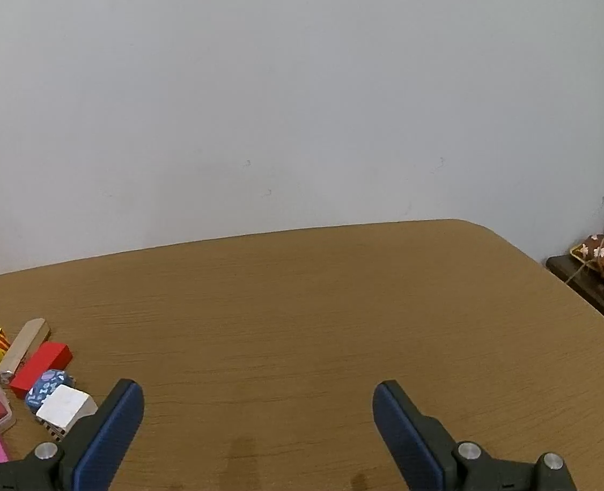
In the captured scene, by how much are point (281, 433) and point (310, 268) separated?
232 mm

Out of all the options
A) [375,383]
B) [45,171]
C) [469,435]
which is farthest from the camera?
[45,171]

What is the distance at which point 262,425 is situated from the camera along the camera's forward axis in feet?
0.66

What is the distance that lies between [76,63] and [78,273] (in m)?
0.33

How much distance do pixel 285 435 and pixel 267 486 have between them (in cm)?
4.1

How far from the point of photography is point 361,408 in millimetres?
216

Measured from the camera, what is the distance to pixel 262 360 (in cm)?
26.1

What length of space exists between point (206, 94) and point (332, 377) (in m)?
0.40

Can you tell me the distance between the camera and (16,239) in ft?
1.38

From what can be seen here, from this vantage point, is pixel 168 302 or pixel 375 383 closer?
pixel 375 383

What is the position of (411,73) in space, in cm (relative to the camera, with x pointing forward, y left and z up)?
(47.5, -18.6, 28.7)

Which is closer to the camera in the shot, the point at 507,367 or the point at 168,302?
the point at 507,367

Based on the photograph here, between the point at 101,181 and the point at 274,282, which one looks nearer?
the point at 274,282

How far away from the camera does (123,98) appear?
39.7cm

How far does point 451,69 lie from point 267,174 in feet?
1.25

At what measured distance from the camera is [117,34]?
0.35 metres

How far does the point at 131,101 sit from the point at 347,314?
0.41 metres

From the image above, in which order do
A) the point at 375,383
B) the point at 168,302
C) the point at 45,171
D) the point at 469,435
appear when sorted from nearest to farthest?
the point at 469,435 → the point at 375,383 → the point at 168,302 → the point at 45,171

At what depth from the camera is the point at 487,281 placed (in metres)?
0.38

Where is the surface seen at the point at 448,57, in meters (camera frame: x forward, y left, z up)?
(0.473, -0.263, 0.335)

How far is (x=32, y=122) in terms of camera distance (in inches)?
14.33

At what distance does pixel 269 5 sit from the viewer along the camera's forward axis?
391 millimetres

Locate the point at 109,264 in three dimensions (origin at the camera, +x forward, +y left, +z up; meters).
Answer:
(0.430, 0.283, -0.021)
